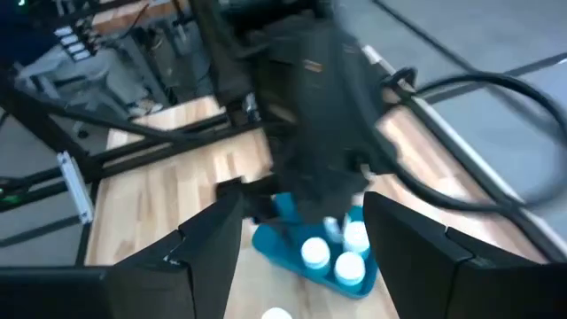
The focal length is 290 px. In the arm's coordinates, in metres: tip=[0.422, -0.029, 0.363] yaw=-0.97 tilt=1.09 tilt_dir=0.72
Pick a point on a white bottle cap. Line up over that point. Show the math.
White bottle cap: pixel (315, 252)
Where the gripper would land: below the picture
Error right in the picture ~ -0.032 m
Error up in the picture ~ 0.109 m
Picture right, in the arm's axes = (cos(yaw), sin(yaw)) = (cos(-0.97), sin(-0.97)) = (0.565, -0.825)
Picture up, in the arm's axes = (-sin(yaw), cos(yaw)) = (0.825, 0.565)
Move = error right * picture right + error up * picture up = -0.032 * (0.565, -0.825) + 0.109 * (0.825, 0.565) = (0.072, 0.088) m
Target = tip + move = (0.422, -0.029) + (0.072, 0.088) = (0.494, 0.059) m
Distance to move = sqrt(0.072**2 + 0.088**2) = 0.114 m
Lined up already (within 0.02 m)? 0.114 >= 0.02, so no
